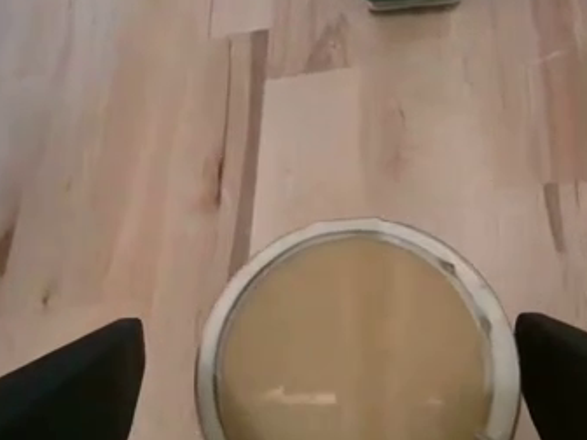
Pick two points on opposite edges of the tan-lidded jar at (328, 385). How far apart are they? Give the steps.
Real size ≈ 5.6 cm
Endpoints: (196, 385), (517, 385)
Apparent size = 517 − 196 = 321 px
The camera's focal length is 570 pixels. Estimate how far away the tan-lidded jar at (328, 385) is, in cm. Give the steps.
Depth = focal length × real size ÷ apparent size = 570 × 5.6 ÷ 321 = 9.9 cm
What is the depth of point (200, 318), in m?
0.237
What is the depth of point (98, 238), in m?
0.269
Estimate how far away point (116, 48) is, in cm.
31.3
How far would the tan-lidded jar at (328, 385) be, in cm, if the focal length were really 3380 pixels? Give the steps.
Depth = focal length × real size ÷ apparent size = 3380 × 5.6 ÷ 321 = 59.0 cm
